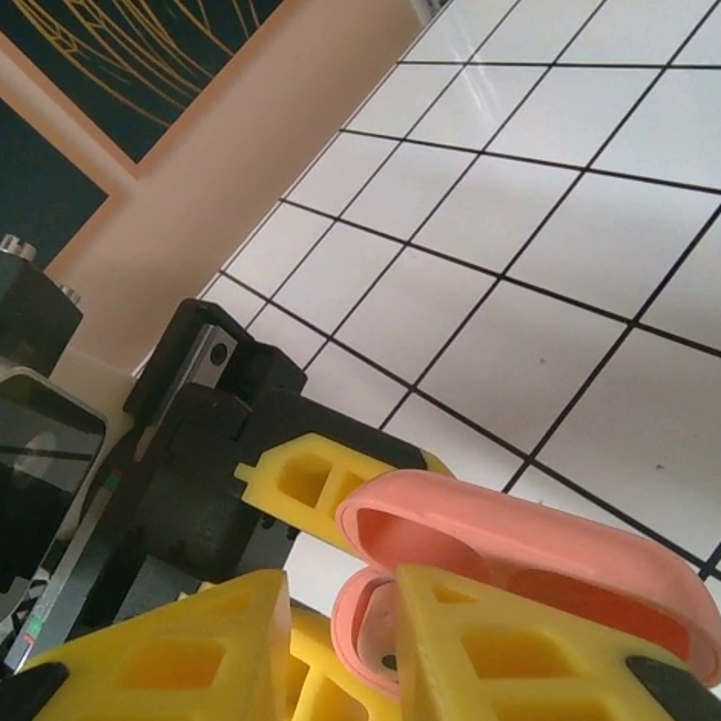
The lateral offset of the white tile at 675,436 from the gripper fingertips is 17.4 centimetres right.
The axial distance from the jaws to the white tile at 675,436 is 19.1 centimetres.
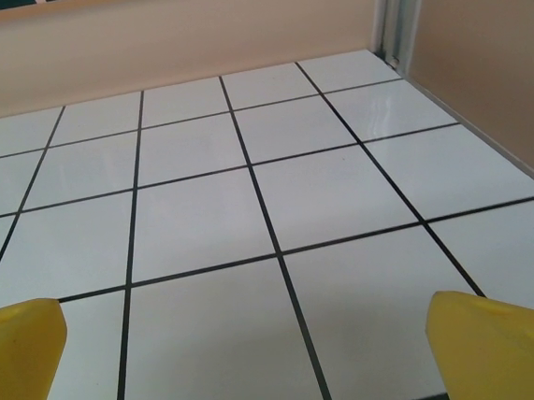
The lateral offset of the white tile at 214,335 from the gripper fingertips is 1.3 centimetres left.
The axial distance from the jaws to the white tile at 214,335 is 7.7 centimetres.
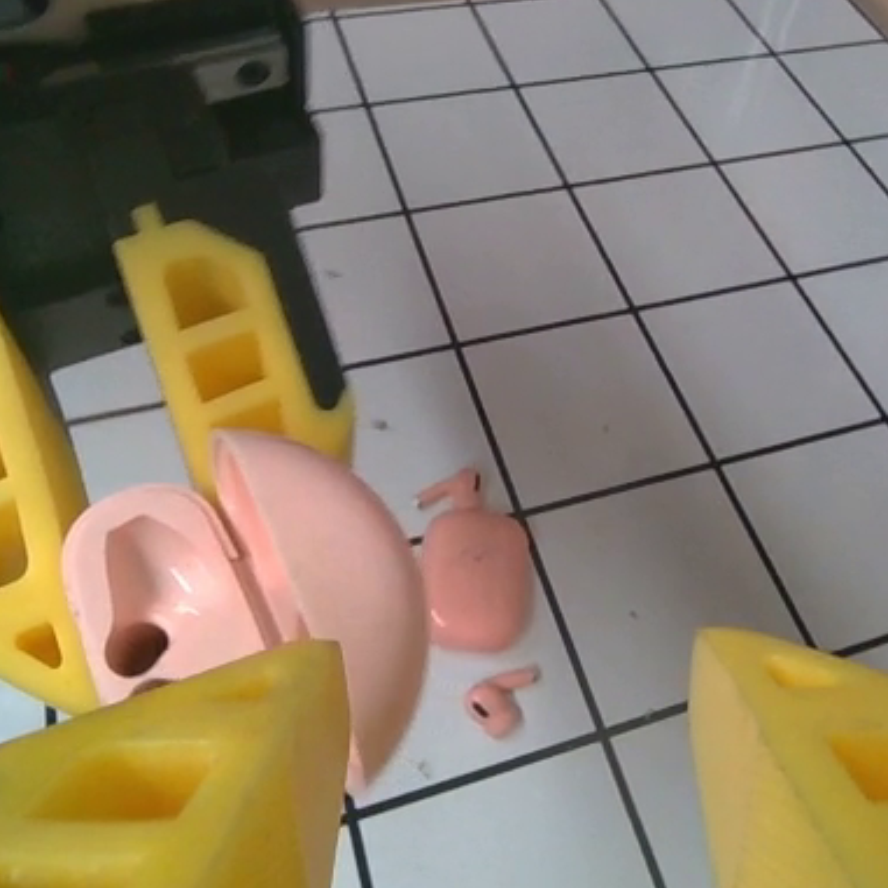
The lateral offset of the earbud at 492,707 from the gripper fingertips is 0.4 centimetres left.
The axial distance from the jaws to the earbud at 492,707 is 19.0 centimetres.
